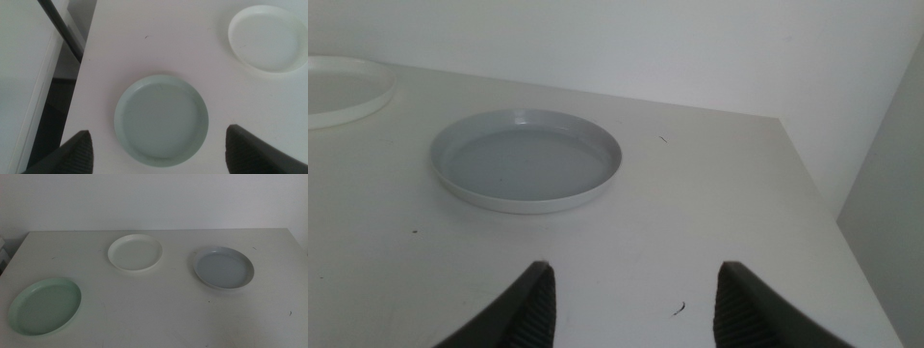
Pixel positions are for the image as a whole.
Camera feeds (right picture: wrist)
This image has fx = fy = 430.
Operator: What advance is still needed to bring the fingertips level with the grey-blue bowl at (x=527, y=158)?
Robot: 326 millimeters
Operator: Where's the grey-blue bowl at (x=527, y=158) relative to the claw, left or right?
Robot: left
